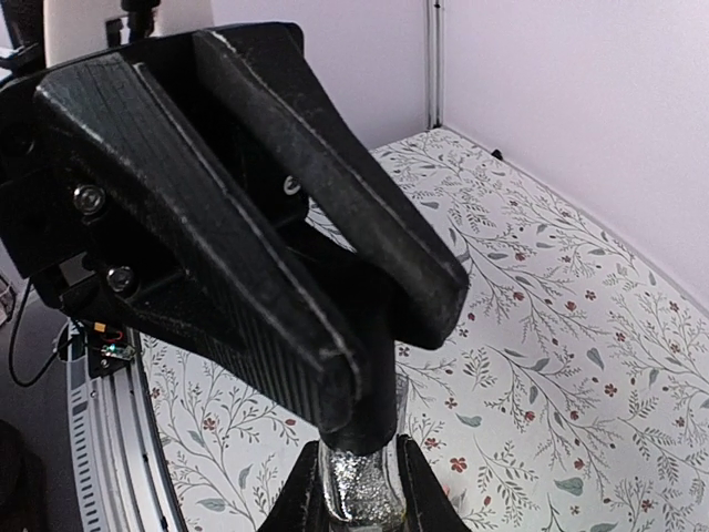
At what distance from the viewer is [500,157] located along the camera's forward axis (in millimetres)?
717

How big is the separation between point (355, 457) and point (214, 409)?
38.4 cm

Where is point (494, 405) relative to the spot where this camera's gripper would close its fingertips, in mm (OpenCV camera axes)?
(146, 98, 271)

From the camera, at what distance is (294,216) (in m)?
0.102

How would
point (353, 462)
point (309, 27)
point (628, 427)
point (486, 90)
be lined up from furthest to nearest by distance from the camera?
1. point (486, 90)
2. point (309, 27)
3. point (628, 427)
4. point (353, 462)

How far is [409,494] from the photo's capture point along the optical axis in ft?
0.217

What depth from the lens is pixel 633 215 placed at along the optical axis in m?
0.489

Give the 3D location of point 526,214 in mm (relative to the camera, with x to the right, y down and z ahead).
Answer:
(279, -81, 570)

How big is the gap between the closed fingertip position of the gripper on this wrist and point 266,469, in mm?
306

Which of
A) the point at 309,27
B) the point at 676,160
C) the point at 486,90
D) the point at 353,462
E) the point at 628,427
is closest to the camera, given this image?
the point at 353,462

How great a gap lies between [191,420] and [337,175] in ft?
1.386

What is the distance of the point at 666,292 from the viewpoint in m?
0.427

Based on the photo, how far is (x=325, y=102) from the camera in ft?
0.205

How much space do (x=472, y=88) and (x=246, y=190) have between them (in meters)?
0.750

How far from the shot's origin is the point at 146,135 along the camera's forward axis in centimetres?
4.7

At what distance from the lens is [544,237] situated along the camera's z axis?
528mm

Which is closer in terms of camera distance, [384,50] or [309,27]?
[309,27]

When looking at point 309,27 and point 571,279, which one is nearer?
point 571,279

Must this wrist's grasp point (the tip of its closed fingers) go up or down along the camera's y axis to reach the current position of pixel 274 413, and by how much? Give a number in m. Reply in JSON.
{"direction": "down", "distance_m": 0.111}

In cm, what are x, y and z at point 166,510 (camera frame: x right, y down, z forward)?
(-19.9, 25.9, 30.4)

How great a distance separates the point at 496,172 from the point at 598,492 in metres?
0.554

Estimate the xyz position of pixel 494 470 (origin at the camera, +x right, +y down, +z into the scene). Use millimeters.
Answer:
(136, 202, 315)

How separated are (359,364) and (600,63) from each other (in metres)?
0.618

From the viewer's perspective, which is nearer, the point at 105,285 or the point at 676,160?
the point at 105,285

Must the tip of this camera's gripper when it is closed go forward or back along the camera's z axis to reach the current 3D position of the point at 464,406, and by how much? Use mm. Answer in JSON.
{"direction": "forward", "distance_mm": 275}

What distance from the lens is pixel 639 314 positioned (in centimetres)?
41.0

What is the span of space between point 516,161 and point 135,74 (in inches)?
29.43
